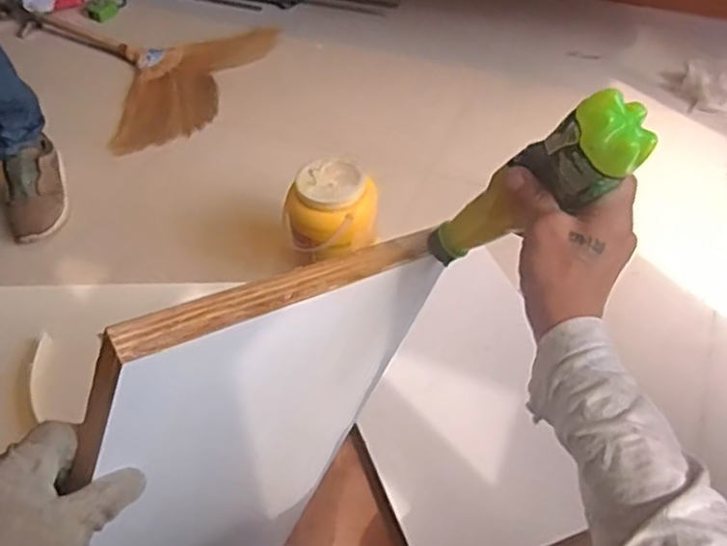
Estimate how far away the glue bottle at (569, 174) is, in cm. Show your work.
Edges: (444, 265), (642, 104)
Physical size ≈ 18.6 cm
Apparent size = sqrt((642 - 444)^2 + (265 - 104)^2) = 255 px
Focal length ≈ 680 px
Depth = focal length * physical size / apparent size = 680 * 18.6 / 255 = 49.6 cm
